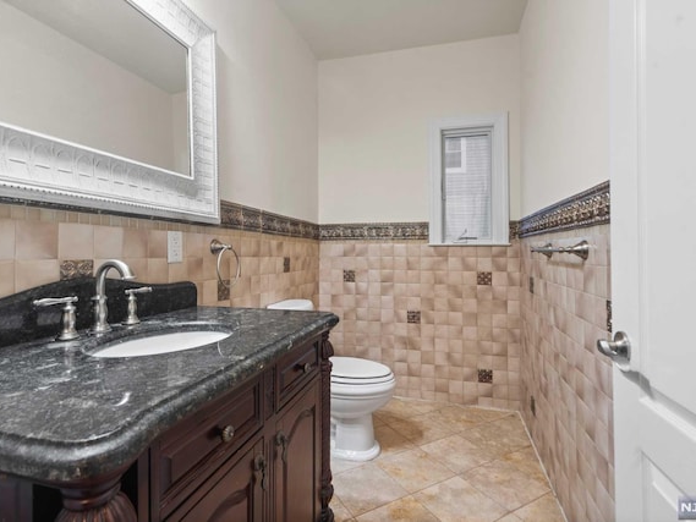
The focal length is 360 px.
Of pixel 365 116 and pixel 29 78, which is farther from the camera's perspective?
pixel 365 116

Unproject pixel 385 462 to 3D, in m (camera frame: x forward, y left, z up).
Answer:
(1.88, -0.20, -1.06)

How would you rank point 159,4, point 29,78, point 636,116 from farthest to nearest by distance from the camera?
point 159,4 → point 29,78 → point 636,116

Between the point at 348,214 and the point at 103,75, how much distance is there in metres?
1.88

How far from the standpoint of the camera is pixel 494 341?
2531 mm

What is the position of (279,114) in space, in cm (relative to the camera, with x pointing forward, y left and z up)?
(221, 43, 91)

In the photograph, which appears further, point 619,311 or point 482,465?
point 482,465

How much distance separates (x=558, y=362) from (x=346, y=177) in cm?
189

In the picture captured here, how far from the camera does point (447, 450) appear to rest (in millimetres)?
2003

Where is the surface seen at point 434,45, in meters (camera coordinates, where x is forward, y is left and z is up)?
(2.64, -0.64, 1.58)

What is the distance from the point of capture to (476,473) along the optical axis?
1.79m

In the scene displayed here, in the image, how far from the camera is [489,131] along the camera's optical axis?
260cm

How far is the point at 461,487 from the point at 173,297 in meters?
1.55

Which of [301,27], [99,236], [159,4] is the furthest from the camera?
[301,27]

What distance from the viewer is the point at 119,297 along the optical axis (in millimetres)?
1077

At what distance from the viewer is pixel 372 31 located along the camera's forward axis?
97.1 inches

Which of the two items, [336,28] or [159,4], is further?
[336,28]

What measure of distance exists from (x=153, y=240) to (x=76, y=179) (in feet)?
1.05

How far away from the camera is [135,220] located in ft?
3.90

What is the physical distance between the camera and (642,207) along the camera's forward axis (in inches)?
27.2

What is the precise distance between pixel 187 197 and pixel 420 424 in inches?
76.0

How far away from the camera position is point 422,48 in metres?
2.66

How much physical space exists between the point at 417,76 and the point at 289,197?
4.49 feet
